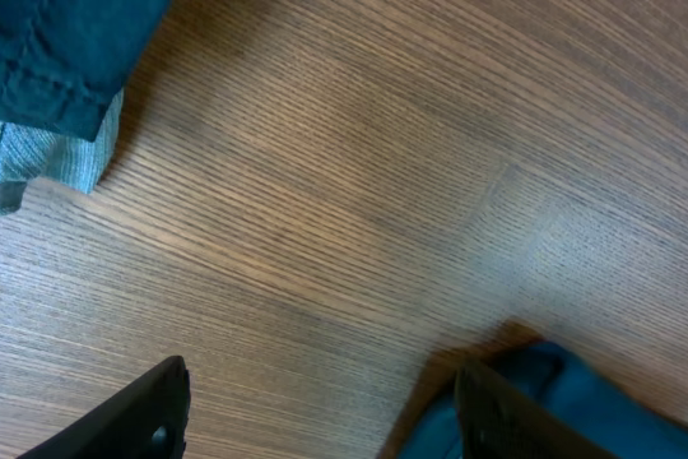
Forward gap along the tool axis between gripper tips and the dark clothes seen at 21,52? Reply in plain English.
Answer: Roughly 2.9 cm ahead of the tips.
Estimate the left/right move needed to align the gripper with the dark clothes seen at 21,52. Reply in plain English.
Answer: Should be 6.7 cm left.
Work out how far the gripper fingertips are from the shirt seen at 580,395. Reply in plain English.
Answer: About 19.4 cm from the shirt seen at 580,395.
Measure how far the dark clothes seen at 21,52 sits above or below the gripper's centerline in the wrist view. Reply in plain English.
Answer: Move 6.8 cm up.
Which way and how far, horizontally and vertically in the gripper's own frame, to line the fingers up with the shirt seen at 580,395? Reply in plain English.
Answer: Move 13.7 cm right and 10.4 cm down.
